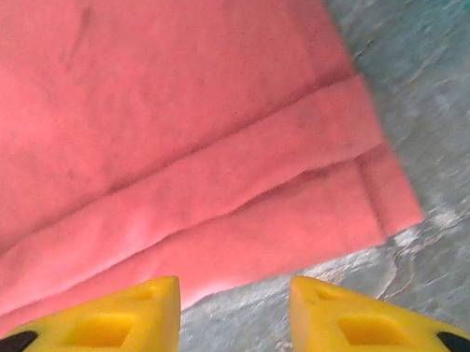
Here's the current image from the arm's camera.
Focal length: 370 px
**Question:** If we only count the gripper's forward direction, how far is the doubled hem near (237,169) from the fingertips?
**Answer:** Estimated 9 cm.

